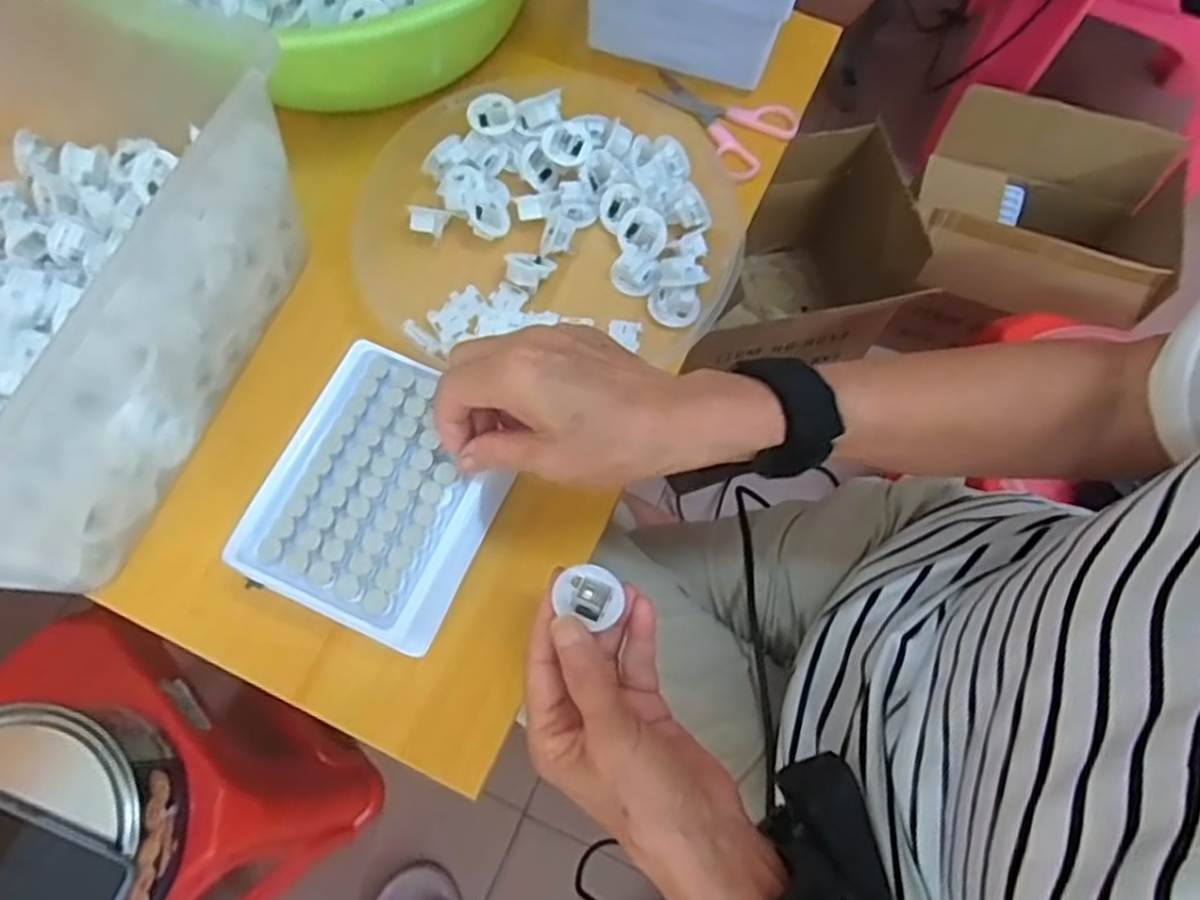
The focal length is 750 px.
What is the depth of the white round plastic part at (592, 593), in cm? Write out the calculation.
Edges: (550, 598), (626, 598)
Real size across the view ~ 3.5 cm
Size in pixels = 626 - 550 = 76 px
Depth = focal length * real size / size in pixels = 750 * 3.5 / 76 = 34.5 cm
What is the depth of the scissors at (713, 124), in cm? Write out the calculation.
Edges: (657, 70), (760, 167)
Real size across the view ~ 10.2 cm
Size in pixels = sqrt((760 - 657)**2 + (167 - 70)**2) = 141 px
Depth = focal length * real size / size in pixels = 750 * 10.2 / 141 = 54.3 cm
